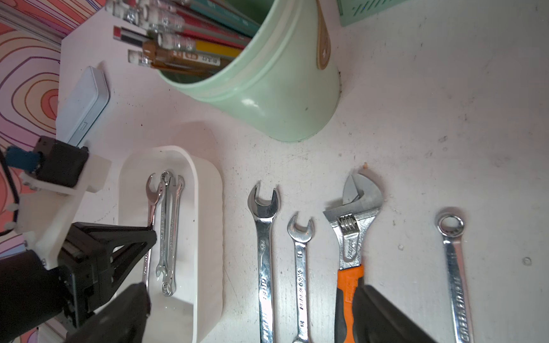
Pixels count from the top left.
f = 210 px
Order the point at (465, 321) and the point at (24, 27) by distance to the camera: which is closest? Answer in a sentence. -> That's the point at (465, 321).
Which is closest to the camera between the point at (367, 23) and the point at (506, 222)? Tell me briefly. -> The point at (506, 222), I think.
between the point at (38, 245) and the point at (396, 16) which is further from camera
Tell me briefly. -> Looks like the point at (396, 16).
